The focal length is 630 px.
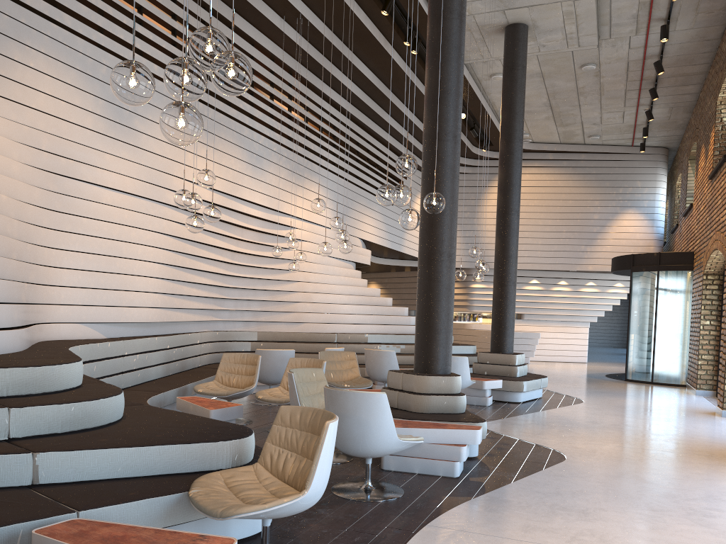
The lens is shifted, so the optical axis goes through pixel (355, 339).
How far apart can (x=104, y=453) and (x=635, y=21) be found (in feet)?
35.0

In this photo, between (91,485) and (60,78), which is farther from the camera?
(60,78)

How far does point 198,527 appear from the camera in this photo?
3.24 metres

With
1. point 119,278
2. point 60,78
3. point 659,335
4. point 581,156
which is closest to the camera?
point 60,78

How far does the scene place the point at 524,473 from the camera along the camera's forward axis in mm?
5204

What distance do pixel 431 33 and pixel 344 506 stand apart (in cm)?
457

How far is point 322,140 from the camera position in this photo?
11.4 metres

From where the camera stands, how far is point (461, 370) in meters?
8.31

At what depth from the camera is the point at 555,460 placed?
5.72 metres

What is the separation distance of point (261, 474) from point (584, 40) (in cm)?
1019

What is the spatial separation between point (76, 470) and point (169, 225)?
200 inches

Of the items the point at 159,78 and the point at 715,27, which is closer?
the point at 159,78

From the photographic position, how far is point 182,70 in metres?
2.40

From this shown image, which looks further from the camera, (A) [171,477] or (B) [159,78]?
(B) [159,78]

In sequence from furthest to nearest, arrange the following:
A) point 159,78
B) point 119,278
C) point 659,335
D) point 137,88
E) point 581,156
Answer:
point 581,156
point 659,335
point 159,78
point 119,278
point 137,88

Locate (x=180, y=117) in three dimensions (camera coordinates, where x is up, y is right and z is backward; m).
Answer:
(0.84, -0.67, -2.37)

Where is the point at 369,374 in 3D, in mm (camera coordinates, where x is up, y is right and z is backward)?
(-518, 208, -9303)

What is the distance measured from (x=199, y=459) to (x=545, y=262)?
15.9 meters

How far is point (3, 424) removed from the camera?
321cm

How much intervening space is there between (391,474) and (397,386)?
1.33 metres

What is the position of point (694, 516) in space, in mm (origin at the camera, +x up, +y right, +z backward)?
(-1182, 2267, -4183)

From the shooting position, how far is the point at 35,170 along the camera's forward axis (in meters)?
5.76

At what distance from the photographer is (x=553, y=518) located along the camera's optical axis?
13.2 ft
